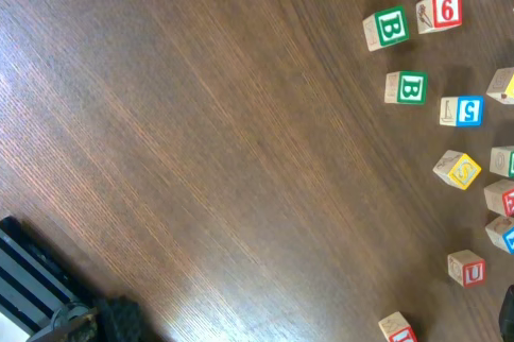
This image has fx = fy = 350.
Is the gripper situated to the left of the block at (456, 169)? yes
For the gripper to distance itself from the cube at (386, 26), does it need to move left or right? left
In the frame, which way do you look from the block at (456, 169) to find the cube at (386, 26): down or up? up
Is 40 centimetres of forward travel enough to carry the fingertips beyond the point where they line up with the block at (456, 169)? yes
